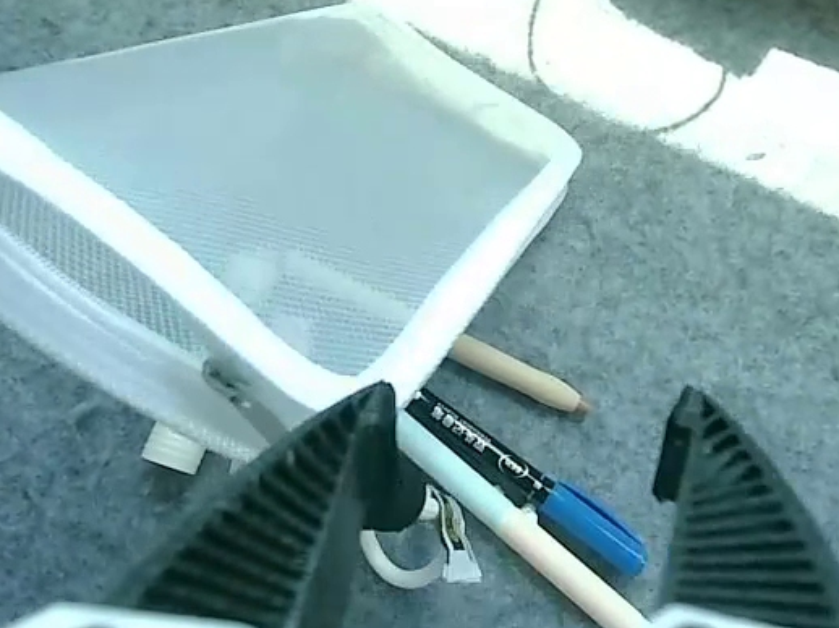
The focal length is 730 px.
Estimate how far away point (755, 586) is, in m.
0.08
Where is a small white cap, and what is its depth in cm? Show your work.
Location: (169, 450)
Opposite edges: (147, 438), (200, 464)
Apparent size = sqrt((200 - 147)^2 + (464 - 438)^2) = 59 px
Real size ≈ 2.0 cm
Depth = focal length * real size / apparent size = 730 * 2.0 / 59 = 24.7 cm
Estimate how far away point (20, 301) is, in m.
0.16
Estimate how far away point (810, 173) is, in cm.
32.2
